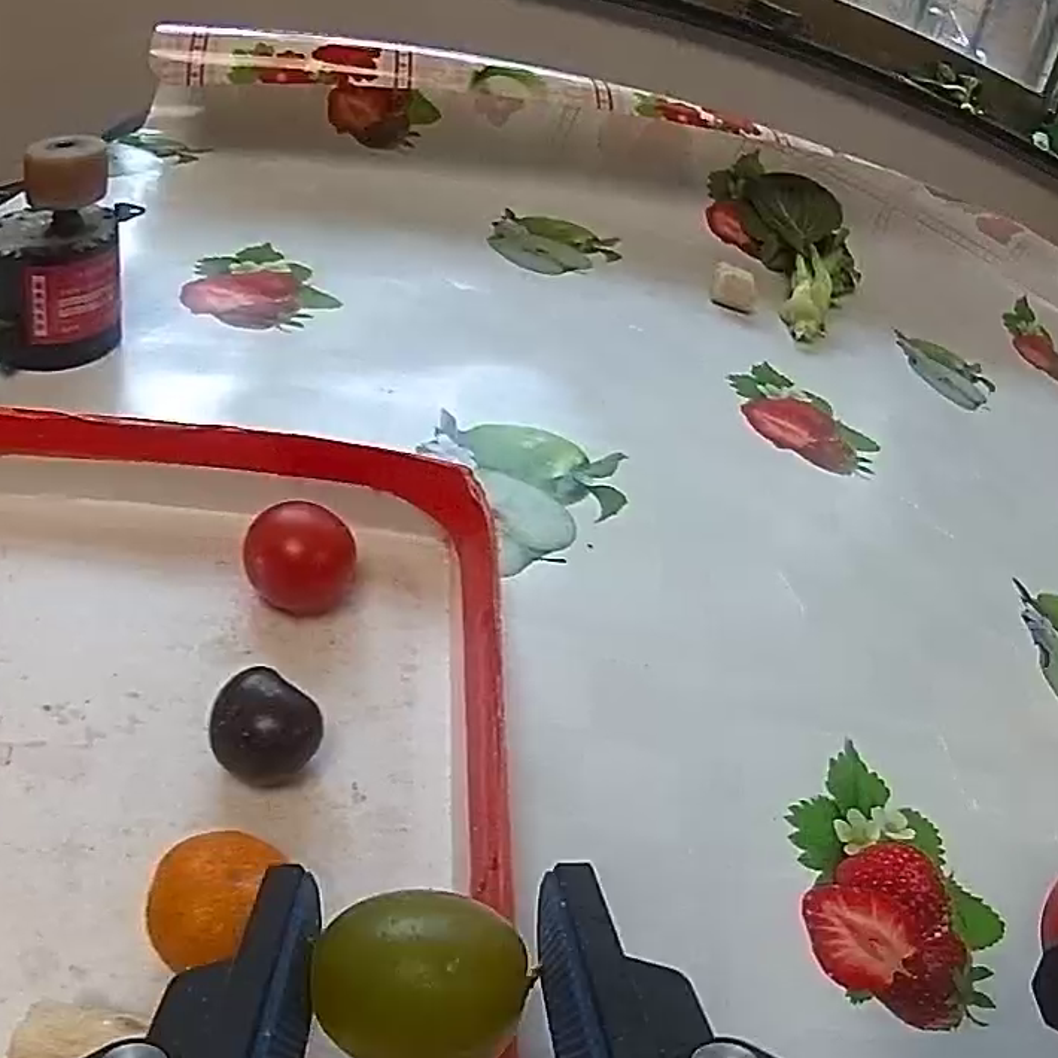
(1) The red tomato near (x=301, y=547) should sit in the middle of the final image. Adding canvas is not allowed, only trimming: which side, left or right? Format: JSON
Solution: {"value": "right"}
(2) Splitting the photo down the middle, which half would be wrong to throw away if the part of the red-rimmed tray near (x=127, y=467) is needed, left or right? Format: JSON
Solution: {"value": "left"}
